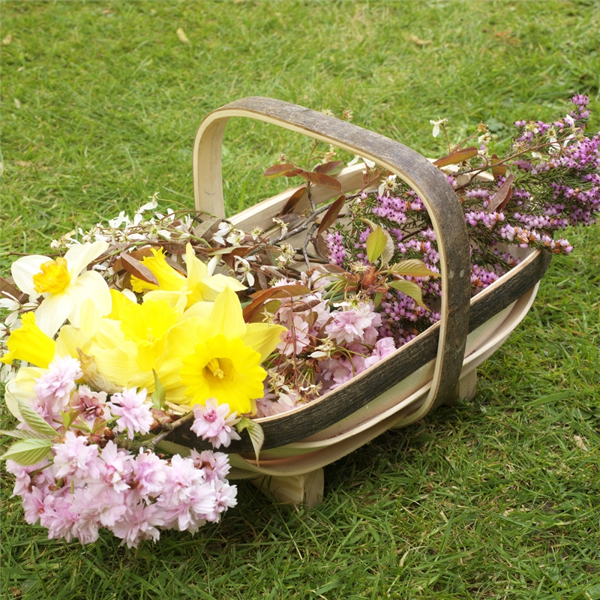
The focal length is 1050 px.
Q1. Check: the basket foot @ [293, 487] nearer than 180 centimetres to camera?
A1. Yes

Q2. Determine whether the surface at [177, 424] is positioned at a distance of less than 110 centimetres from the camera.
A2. Yes

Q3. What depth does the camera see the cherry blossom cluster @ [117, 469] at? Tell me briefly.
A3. The depth of the cherry blossom cluster @ [117, 469] is 73.6 centimetres.

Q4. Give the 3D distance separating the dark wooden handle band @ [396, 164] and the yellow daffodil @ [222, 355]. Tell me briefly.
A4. Straight-line distance, the dark wooden handle band @ [396, 164] to the yellow daffodil @ [222, 355]: 20.5 centimetres.

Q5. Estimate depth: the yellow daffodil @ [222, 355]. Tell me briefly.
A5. The distance between the lens and the yellow daffodil @ [222, 355] is 79.2 centimetres.

